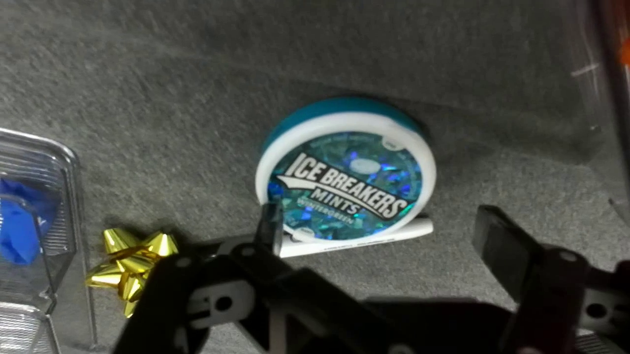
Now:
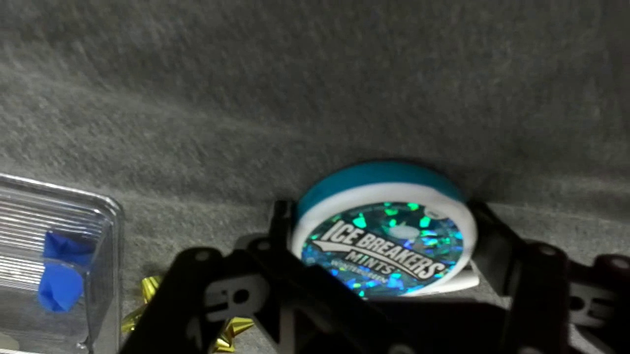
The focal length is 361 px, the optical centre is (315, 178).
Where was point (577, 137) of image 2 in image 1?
[510, 72]
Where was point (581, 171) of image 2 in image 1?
[518, 109]
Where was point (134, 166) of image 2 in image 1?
[80, 103]
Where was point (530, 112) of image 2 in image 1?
[461, 43]
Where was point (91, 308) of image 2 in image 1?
[52, 258]
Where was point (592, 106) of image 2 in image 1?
[521, 37]
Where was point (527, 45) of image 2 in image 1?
out of view
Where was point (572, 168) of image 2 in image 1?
[510, 106]
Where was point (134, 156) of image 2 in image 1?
[79, 92]
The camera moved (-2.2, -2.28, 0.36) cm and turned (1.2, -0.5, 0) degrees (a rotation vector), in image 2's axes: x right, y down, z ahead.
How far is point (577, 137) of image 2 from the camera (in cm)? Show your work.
Match in image 1: (510, 72)
Lens distortion: small
Corrected for the turn = (510, 72) rotated by (-1.2, 0.5, 0) degrees = (513, 80)
Disparity in x = 513 - 577 = -64 px
Pixels from centre = 513 - 315 = 198 px
Depth = (focal length * move right - pixels from centre * move ahead) / disparity = (361 * (-2.2) - 198 * 0.36) / (-64) = (-794.2 - 71.28) / (-64) = -865.48 / (-64) = 13.5 cm
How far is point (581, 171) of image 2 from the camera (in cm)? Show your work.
Match in image 1: (518, 109)
Lens distortion: small
Corrected for the turn = (518, 109) rotated by (-1.2, 0.5, 0) degrees = (521, 116)
Disparity in x = 521 - 581 = -60 px
Pixels from centre = 521 - 315 = 206 px
Depth = (focal length * move right - pixels from centre * move ahead) / disparity = (361 * (-2.2) - 206 * 0.36) / (-60) = (-794.2 - 74.16) / (-60) = -868.36 / (-60) = 14.5 cm
